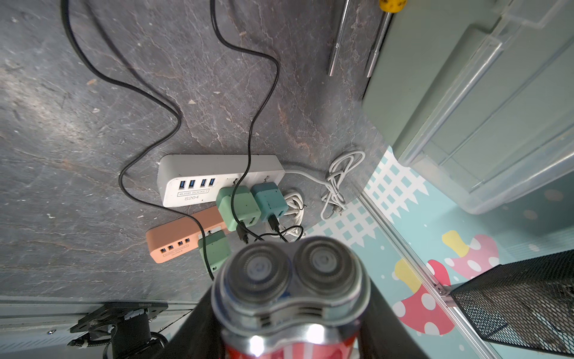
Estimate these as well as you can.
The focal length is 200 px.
Query: Tell me the distance between the camera and the spot at [263, 95].
Result: About 222 mm
Query: What's the depth of the spot at [54, 336] in this frame?
Result: About 340 mm
Query: Estimate how far from the lens the spot at [439, 167] is.
Result: About 264 mm
Query: What's the camera depth reading for the spot at [158, 141]?
Result: About 194 mm
Query: Check whether the distance from the camera to the spot at [447, 108] exceeds 100 mm.
Result: Yes
